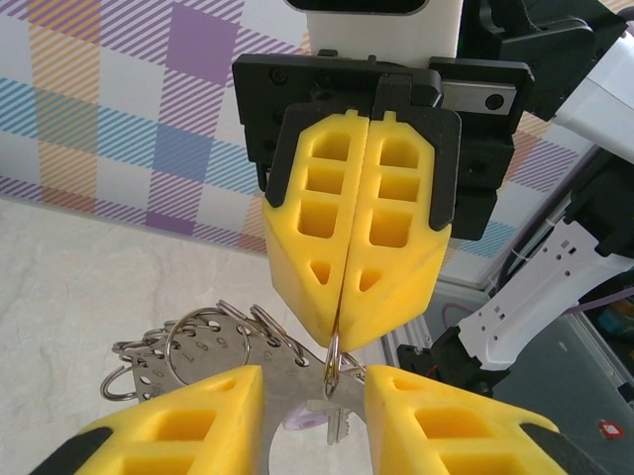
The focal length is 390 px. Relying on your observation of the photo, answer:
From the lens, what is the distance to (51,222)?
1.950 feet

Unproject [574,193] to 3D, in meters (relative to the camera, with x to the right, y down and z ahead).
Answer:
(0.272, -0.047, 0.400)

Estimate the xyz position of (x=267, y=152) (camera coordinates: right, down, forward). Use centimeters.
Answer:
(-1.7, -3.5, 15.7)

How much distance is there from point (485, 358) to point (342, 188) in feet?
1.439

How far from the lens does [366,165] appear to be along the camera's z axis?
0.350 ft

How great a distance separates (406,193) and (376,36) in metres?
0.060

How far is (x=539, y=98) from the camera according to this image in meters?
0.211

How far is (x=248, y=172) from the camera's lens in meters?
0.675

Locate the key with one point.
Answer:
(302, 421)

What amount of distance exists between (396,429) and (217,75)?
1.960ft

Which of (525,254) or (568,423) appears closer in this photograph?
(568,423)

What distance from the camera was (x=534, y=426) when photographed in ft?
0.207

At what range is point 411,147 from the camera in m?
0.109

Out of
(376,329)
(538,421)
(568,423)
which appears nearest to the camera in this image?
(538,421)

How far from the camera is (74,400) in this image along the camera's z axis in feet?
1.374

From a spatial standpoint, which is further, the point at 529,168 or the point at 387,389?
the point at 529,168

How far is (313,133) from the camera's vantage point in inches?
4.42

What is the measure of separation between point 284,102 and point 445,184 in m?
0.067
